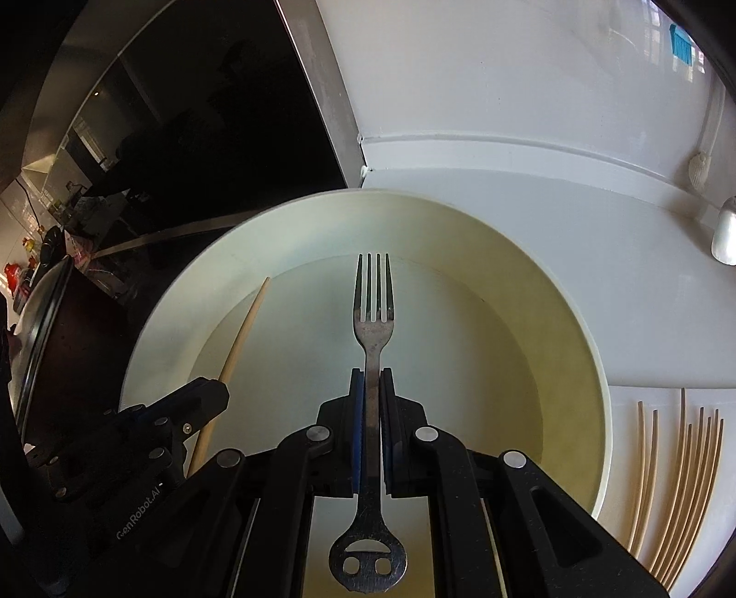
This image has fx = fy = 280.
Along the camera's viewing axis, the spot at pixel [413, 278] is 19 centimeters out.
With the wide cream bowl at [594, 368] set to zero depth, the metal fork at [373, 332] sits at 6 centimeters.
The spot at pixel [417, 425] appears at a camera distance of 9 centimeters.
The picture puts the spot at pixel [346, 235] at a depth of 20 centimeters.
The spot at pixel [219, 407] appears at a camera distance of 13 centimeters.
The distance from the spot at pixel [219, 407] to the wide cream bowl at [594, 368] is 18 centimeters.
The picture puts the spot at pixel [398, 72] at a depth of 21 centimeters.
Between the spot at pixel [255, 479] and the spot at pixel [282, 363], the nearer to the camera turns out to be the spot at pixel [255, 479].
